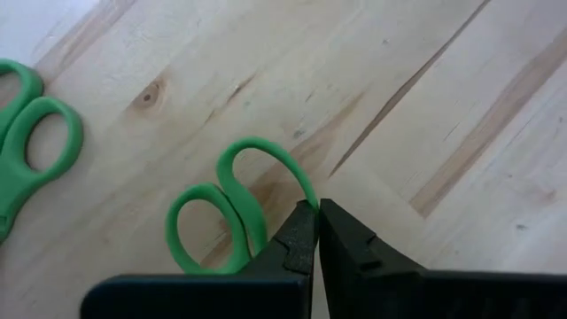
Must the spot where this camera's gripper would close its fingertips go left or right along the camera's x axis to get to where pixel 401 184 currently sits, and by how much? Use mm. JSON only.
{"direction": "right", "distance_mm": 41}

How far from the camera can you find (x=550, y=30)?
0.131 metres

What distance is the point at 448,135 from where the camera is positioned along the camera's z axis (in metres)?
0.128

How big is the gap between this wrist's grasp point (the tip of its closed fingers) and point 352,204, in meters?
0.025

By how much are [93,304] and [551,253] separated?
6.64 inches

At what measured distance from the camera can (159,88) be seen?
12.8cm

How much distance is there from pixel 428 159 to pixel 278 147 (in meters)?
0.067

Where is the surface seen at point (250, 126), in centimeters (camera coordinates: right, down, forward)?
(-1.6, -1.6, 12.7)

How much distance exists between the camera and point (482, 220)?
0.413 ft

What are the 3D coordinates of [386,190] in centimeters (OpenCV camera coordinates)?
(4.4, 1.2, 12.6)

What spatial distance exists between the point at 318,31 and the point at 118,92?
9.4 centimetres

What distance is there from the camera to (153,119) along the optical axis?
0.127m

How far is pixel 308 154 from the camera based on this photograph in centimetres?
12.7

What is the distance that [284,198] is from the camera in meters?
0.126

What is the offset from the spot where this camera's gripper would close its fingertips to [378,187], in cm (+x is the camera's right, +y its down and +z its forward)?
(3.1, -0.8, 1.7)

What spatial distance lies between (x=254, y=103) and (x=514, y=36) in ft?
0.404

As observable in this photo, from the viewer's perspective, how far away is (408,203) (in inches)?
4.96

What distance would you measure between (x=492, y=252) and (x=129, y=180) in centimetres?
16.3

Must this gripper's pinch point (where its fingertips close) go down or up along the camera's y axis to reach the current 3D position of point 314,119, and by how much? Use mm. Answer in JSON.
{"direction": "up", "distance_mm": 38}

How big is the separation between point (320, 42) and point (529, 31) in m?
0.097

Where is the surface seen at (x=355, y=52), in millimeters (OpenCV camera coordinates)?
(32, -50, 130)

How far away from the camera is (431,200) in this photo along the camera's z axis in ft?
0.414
